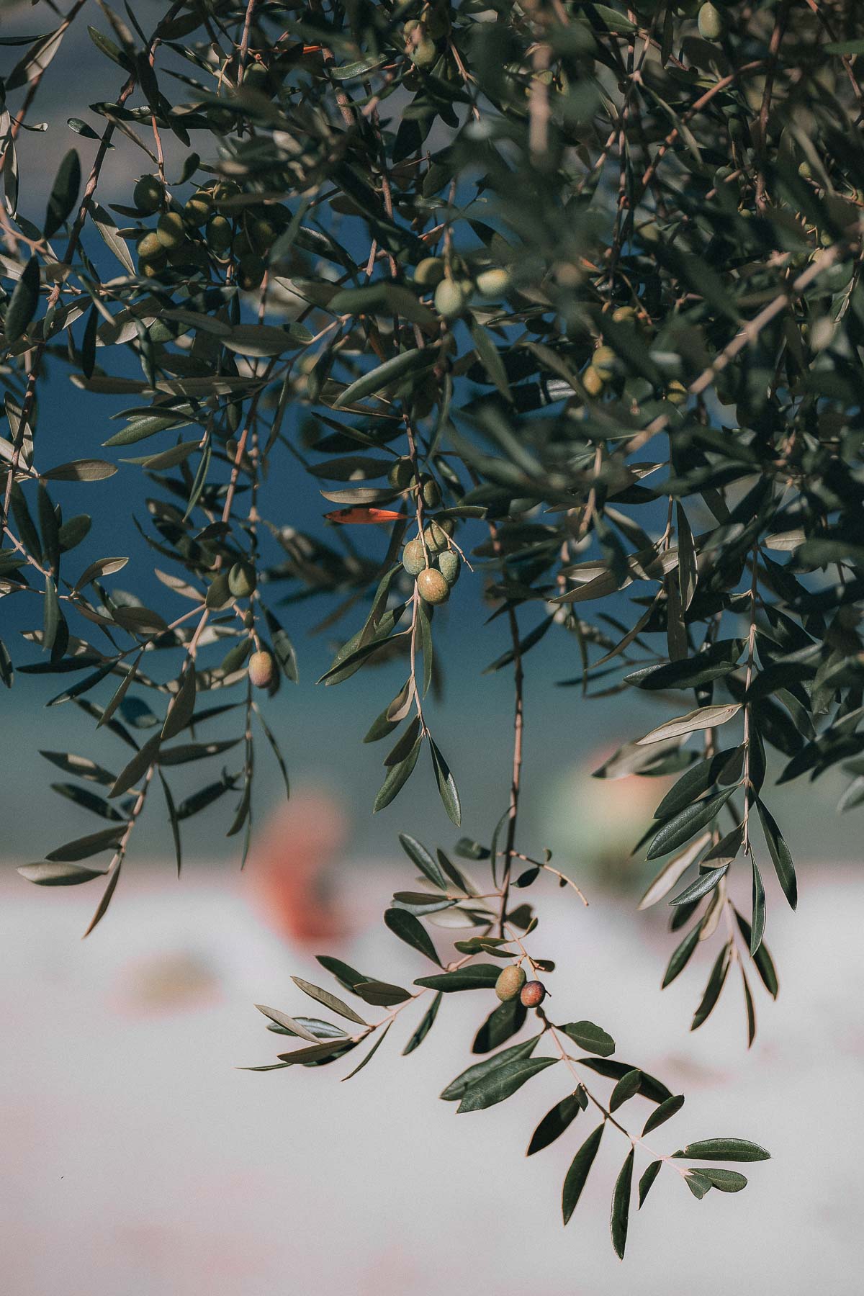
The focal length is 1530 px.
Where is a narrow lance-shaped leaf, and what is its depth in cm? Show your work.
Position in the image: (779, 855)
Opposite edges: (759, 800), (795, 907)
Size in the image = sqrt((795 - 759)^2 + (907 - 800)^2) = 113 px
True size ≈ 5.4 cm
Distance = focal length * true size / size in the image = 1530 * 5.4 / 113 = 73.1 cm
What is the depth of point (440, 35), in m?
0.677
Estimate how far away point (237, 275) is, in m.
0.745
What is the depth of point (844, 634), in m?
0.626
